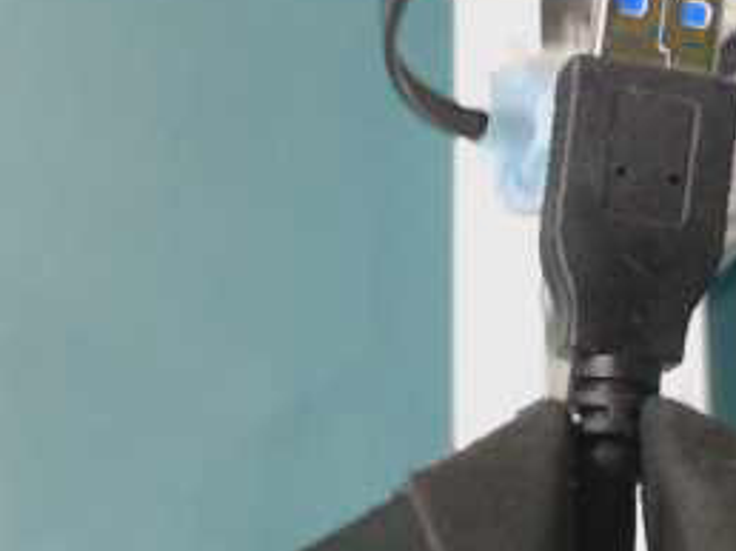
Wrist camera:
[request] Which one is closer to the lens, the surface at 443,332 or the silver-tipped plug at 640,155, in this image?
[reply] silver-tipped plug at 640,155
[request] Farther one, the surface at 266,118 or the surface at 643,129?
[reply] surface at 266,118
[request] In this picture, how far from the camera is the surface at 440,38? Give it in centimetres. Leave out the unit.
[reply] 25.1
[request] Depth to the surface at 386,87, please. Give it in centimetres. Leave out the unit.
[reply] 25.0
[request] What's the distance to the surface at 155,181 from the camera position? Give it in centimetres. Leave out the unit.
[reply] 24.9
